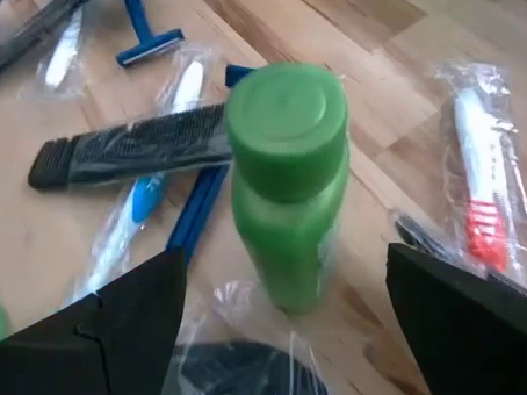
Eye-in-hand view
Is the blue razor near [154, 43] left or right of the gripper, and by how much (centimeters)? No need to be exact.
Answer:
Roughly 7cm left.
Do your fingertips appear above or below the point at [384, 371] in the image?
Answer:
In the image, the fingertips are above the point at [384, 371].
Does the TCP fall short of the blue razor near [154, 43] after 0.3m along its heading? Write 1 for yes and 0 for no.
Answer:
0
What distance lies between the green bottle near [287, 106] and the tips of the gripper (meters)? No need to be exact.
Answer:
The gap is 0.05m.
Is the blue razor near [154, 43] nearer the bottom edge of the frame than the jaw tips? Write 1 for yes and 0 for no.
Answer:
0.
